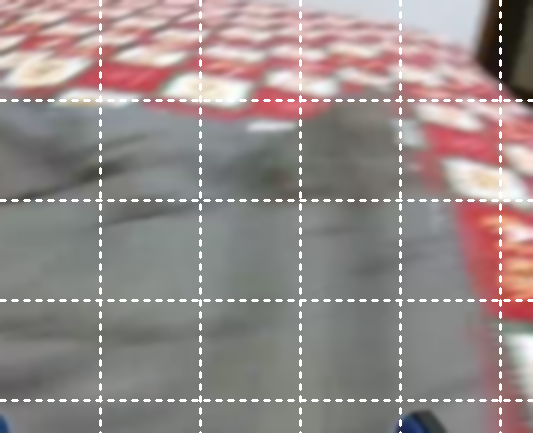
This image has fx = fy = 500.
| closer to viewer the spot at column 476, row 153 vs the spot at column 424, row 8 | the spot at column 476, row 153 |
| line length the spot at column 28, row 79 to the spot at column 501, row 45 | 4037mm |
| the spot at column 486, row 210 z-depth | 398mm |
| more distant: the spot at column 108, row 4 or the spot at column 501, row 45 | the spot at column 501, row 45 |
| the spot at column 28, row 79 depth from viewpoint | 488mm |
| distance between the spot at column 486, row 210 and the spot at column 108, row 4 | 930mm |
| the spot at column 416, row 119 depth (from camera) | 565mm |
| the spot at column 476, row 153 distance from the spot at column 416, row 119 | 88mm |
